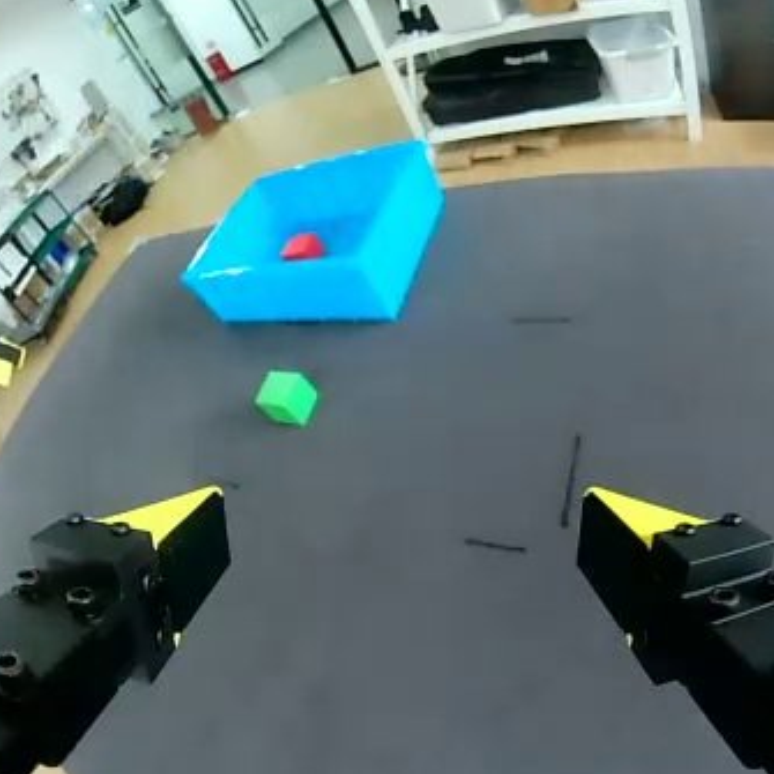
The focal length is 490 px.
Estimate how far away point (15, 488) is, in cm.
47.0
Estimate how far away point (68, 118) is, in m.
3.312
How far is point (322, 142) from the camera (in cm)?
267.9
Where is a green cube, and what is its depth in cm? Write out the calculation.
Pixel: (287, 396)
Endpoints: (258, 392), (317, 404)
Apparent span = √((317 - 258)² + (404 - 392)²) = 60 px
Actual span ≈ 4.7 cm
Distance = focal length × actual span / apparent span = 490 × 4.7 / 60 = 38.4 cm
